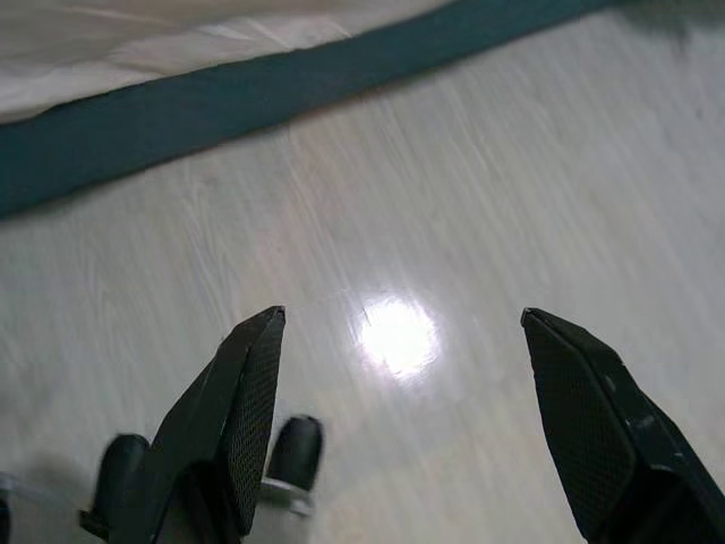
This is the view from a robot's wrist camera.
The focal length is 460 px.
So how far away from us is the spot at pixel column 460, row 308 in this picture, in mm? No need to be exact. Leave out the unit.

746

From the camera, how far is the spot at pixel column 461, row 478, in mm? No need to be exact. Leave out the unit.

668

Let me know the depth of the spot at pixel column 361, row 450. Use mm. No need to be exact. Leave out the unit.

660

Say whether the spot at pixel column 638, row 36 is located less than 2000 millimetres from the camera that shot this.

Yes.

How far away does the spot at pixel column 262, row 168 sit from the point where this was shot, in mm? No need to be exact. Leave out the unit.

767

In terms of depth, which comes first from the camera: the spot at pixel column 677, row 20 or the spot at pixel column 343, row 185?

spot at pixel column 343, row 185

